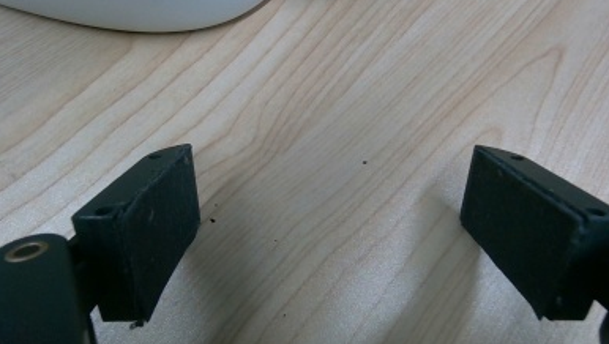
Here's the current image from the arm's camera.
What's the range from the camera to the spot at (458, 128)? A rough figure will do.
About 0.11m.
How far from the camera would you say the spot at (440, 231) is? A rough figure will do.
It's roughly 0.10m from the lens.
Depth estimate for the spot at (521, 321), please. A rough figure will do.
Depth: 0.09m.
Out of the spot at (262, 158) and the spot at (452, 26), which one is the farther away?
The spot at (452, 26) is the more distant one.
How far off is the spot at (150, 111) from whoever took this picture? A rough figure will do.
I'd say 0.12m.
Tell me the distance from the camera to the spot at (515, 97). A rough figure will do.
0.12m from the camera.
